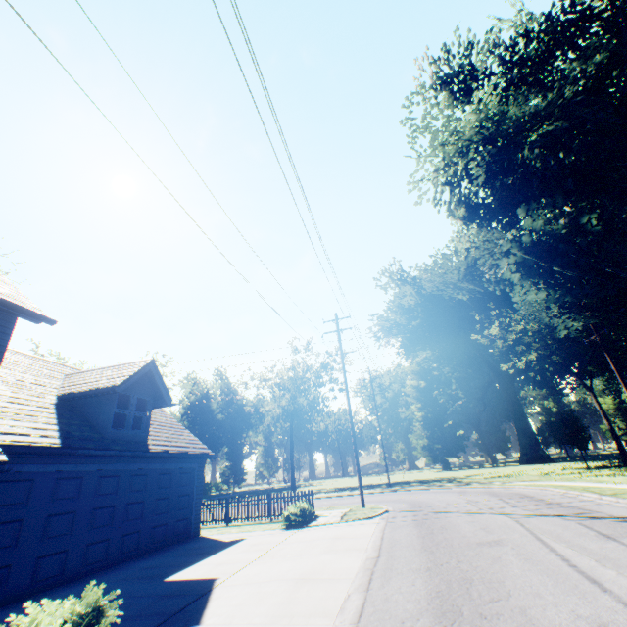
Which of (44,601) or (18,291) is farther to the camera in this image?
(18,291)

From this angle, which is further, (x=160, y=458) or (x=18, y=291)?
(x=160, y=458)

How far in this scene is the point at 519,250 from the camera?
19.8 m

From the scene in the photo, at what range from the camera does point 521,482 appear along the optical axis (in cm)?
2145

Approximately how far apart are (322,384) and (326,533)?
4084cm

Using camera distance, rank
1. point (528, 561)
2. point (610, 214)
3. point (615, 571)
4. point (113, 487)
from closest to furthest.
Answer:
point (615, 571) < point (528, 561) < point (113, 487) < point (610, 214)

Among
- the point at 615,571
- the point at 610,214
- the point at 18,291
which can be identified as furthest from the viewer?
the point at 610,214

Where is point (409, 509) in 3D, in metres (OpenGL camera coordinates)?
(4.71, -9.69, -15.46)

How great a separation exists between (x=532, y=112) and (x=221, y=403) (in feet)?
225

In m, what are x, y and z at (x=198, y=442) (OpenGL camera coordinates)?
(-6.07, -6.79, -16.53)

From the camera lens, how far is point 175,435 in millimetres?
15430

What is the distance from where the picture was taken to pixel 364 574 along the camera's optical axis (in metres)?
6.79

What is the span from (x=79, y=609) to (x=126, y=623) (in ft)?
5.70

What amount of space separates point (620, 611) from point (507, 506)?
10653 mm

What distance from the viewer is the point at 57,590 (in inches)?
322

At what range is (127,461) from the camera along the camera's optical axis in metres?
11.4

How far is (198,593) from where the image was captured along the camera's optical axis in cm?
682

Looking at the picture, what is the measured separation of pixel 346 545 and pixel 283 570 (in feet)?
8.50

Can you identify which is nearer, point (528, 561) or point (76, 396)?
point (528, 561)

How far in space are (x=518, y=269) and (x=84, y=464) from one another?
2637cm

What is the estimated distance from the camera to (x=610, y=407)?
67375mm

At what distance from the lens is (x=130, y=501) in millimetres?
11266

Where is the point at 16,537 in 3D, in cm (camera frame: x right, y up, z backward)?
(-741, -558, -781)
